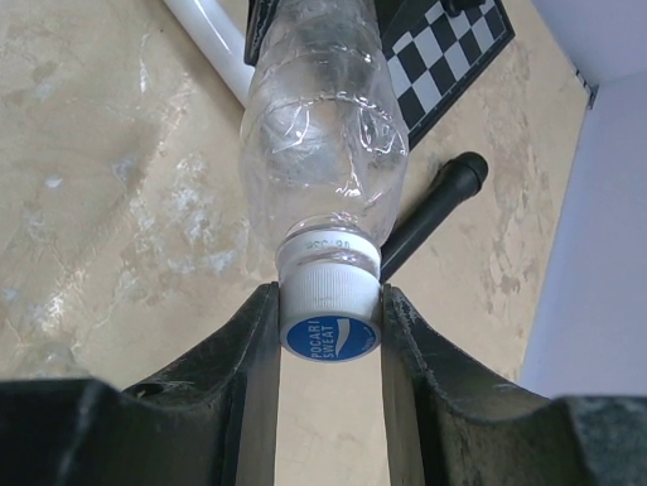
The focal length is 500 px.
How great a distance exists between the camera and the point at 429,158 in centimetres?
56.2

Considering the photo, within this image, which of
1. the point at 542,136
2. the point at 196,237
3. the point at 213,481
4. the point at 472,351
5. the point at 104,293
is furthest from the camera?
the point at 542,136

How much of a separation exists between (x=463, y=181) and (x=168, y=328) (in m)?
0.339

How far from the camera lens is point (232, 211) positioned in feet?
1.342

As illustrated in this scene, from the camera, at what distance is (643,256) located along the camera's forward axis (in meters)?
0.653

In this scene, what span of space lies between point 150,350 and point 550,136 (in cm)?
64.2

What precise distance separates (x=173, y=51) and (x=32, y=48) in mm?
97

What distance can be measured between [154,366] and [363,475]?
9.67 inches

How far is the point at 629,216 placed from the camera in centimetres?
69.6

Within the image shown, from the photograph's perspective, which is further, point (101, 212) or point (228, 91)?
point (228, 91)

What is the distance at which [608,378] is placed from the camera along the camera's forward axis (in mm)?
610

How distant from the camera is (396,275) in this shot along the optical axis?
20.64 inches

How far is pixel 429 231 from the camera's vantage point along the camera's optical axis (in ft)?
1.670

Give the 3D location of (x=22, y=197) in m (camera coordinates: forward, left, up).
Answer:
(0.319, 0.193, 0.029)

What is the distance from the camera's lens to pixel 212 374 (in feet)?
0.274

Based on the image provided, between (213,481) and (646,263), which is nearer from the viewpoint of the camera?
(213,481)

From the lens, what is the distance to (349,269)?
136 mm

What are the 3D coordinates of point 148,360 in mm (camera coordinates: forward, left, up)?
(364, 128, -85)

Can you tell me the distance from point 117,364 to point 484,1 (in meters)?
0.518

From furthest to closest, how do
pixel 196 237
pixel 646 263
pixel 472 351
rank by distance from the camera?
pixel 646 263
pixel 472 351
pixel 196 237

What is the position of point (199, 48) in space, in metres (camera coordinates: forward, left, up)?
(0.384, 0.096, 0.151)

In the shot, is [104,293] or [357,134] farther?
[104,293]

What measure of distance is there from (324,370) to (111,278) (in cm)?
20.9
